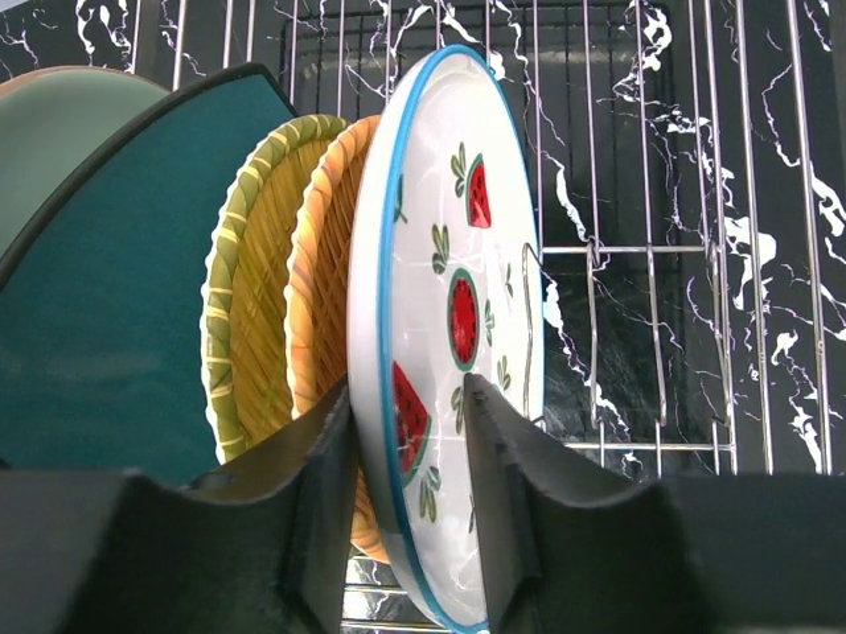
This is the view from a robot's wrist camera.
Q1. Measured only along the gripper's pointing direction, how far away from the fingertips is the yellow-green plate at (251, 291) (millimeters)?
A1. 21 mm

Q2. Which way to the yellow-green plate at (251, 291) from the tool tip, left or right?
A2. left

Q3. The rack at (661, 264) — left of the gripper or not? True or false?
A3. false

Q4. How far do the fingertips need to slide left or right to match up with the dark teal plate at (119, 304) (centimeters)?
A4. left: 9.2 cm

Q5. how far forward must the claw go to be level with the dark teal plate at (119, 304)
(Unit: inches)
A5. 0.9 in

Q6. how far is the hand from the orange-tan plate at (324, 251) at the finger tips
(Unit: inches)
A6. 1.9 in

